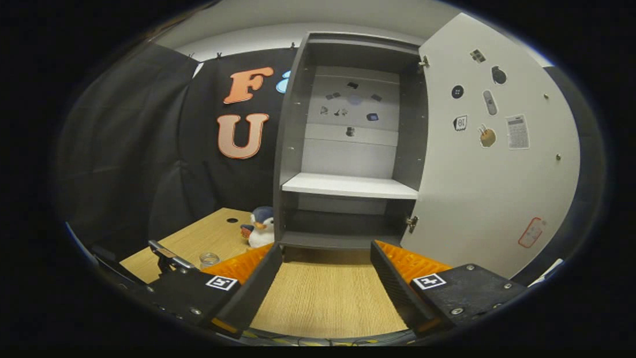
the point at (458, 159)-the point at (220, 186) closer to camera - the point at (458, 159)
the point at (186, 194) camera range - 90.0 cm
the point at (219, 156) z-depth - 91.6 cm
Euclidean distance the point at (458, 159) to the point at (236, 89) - 107.7 cm
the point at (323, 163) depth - 81.8 cm
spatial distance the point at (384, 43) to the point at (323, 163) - 61.7 cm
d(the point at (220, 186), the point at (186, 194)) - 25.2 cm
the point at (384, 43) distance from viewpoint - 42.1 cm
